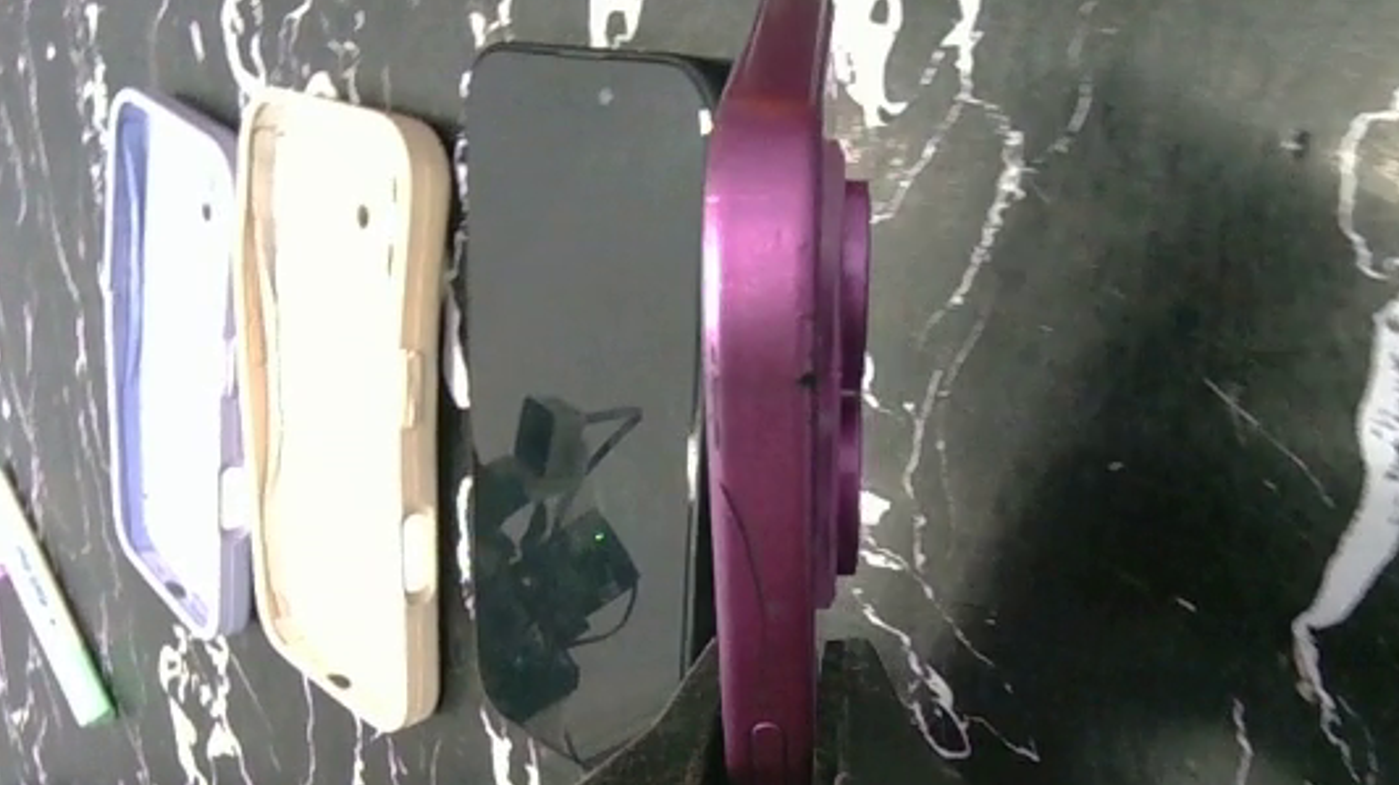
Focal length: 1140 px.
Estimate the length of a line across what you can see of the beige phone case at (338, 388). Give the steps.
True size ≈ 15.4 cm
Edges: (333, 693), (343, 102)
Apparent size = √((343 − 333)² + (693 − 102)²) = 591 px
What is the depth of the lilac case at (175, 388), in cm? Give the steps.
True size ≈ 15.8 cm
Edges: (163, 104), (185, 624)
Apparent size = √((185 − 163)² + (624 − 104)²) = 520 px
Depth = focal length × true size ÷ apparent size = 1140 × 15.8 ÷ 520 = 34.6 cm
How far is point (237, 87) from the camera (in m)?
0.297
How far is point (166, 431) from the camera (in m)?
0.360
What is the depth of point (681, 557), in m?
0.225
